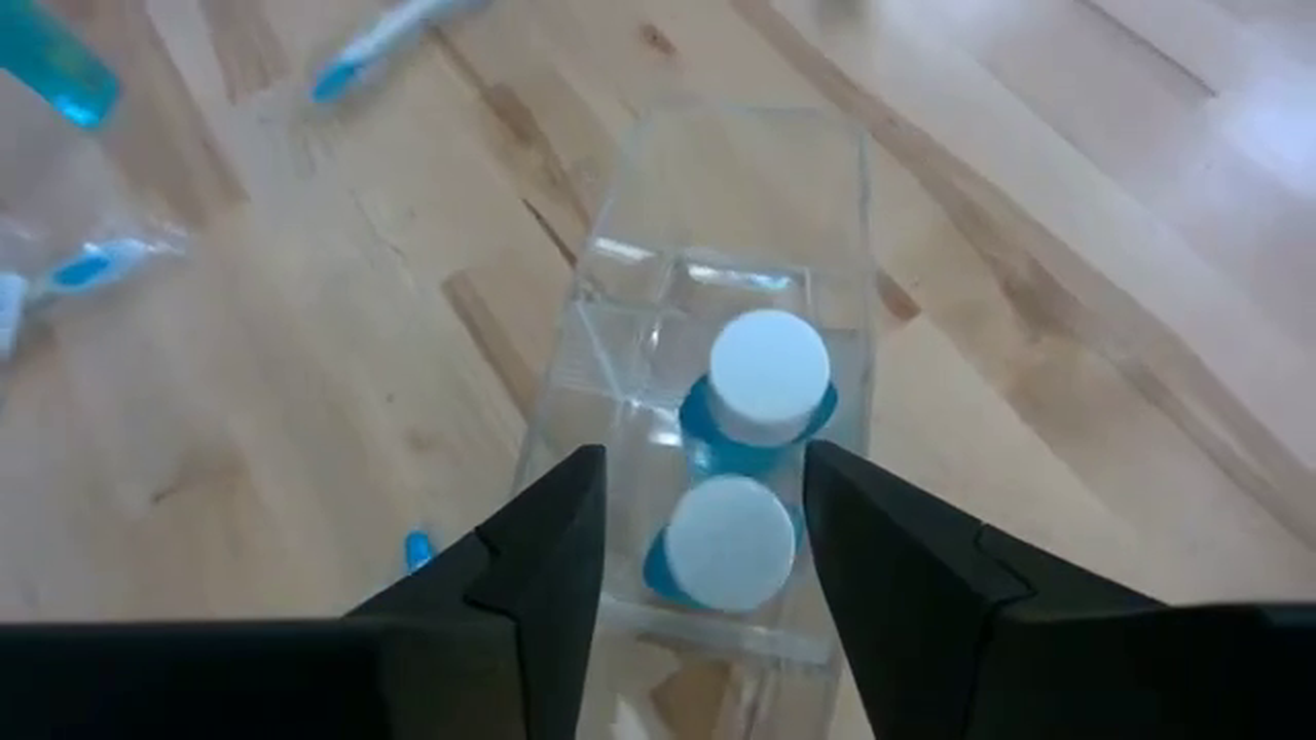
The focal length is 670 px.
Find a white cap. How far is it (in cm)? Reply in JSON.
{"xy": [728, 541], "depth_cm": 11.7}
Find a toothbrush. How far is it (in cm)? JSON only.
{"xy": [373, 52], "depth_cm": 27.4}
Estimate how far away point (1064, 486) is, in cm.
20.6
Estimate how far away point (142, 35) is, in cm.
29.9
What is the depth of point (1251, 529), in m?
0.197
